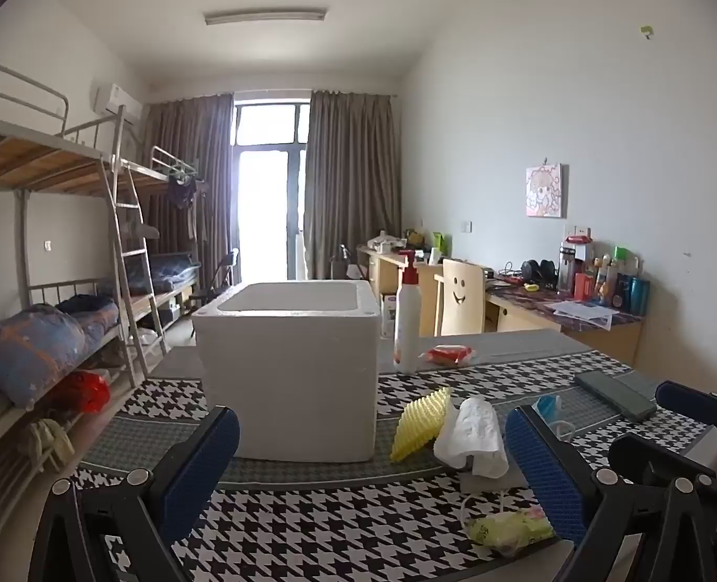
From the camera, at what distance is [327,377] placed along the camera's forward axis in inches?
10.71

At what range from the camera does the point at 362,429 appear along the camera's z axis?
28.6cm

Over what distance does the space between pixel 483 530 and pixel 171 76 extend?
15.583ft

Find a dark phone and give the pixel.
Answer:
[615, 395]

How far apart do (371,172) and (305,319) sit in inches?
152.82

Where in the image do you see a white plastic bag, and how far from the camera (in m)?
(474,436), 0.251 m

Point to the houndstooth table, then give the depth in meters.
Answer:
(317,531), 0.208 meters

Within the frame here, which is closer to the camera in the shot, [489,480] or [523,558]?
[523,558]

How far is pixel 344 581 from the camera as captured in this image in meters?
0.158

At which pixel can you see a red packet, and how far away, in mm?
(448, 354), 535 mm

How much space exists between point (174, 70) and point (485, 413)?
4.531 meters

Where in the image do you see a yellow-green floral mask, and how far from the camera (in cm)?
[511,528], 16.9 cm

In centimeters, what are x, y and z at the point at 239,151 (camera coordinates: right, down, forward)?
(-149.9, -178.0, 361.4)

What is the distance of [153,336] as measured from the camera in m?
1.942

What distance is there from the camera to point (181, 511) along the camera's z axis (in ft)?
0.195

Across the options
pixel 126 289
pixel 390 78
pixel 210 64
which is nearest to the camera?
pixel 126 289

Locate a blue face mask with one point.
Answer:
[547,405]

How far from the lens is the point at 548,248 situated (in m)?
1.530

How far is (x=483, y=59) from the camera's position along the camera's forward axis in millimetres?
1865

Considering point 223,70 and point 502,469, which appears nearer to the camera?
point 502,469

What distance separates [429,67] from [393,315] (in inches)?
104.52

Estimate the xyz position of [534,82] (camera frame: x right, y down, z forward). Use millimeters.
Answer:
(1024, -1279, 1423)

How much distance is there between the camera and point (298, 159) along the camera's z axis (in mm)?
3786
